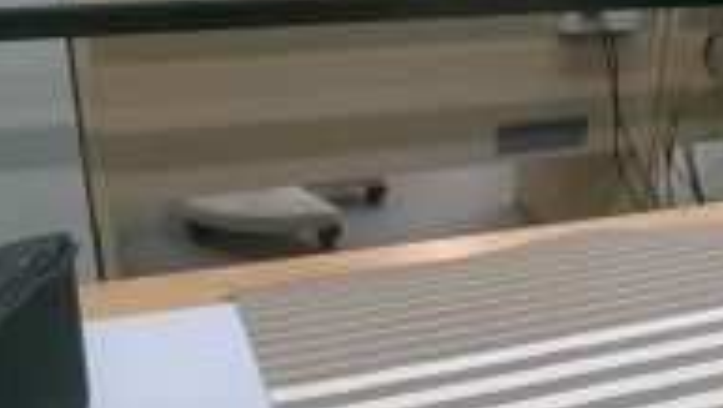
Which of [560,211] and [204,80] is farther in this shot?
[560,211]

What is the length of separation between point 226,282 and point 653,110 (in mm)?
1441

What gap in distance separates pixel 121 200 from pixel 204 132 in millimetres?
193

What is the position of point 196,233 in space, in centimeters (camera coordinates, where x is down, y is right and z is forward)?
(7.8, -42.9, 211.8)

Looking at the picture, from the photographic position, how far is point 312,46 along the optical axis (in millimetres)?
1495

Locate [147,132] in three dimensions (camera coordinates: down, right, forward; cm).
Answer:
(-12.6, -38.0, 145.0)

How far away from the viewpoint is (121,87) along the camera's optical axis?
4.629 feet

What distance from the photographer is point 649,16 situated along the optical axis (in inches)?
66.34

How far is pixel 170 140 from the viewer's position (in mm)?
1468

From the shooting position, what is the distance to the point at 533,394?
1.234ft

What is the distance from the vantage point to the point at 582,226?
0.624m

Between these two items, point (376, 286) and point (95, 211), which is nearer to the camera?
point (376, 286)

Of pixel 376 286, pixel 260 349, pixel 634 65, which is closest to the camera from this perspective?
pixel 260 349

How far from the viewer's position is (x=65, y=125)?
1371 millimetres

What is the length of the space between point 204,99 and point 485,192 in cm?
120.4

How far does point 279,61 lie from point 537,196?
3.436 ft

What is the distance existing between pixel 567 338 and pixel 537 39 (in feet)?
4.218

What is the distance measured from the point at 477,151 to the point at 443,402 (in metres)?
1.337

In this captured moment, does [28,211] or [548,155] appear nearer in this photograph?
[28,211]

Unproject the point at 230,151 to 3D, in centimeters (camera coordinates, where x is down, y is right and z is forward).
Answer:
(-9.7, -24.3, 151.2)

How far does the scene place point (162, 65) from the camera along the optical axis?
4.659 feet

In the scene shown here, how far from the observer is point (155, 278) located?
1.775 ft

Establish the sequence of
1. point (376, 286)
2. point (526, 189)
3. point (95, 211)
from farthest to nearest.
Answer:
point (526, 189), point (95, 211), point (376, 286)
